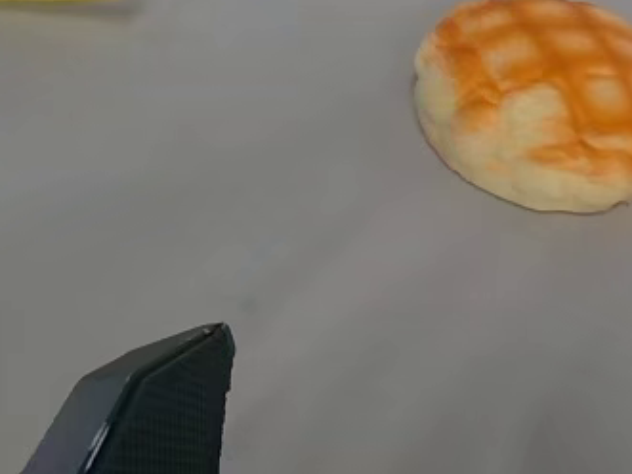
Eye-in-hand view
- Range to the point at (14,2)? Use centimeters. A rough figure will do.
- 25 centimeters.
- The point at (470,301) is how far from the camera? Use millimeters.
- 197 millimeters.
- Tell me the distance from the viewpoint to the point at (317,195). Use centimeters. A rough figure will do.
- 22 centimeters.
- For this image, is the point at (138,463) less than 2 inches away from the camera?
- No.
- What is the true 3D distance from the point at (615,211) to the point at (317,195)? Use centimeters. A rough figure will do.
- 9 centimeters.
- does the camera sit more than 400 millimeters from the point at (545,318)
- No.
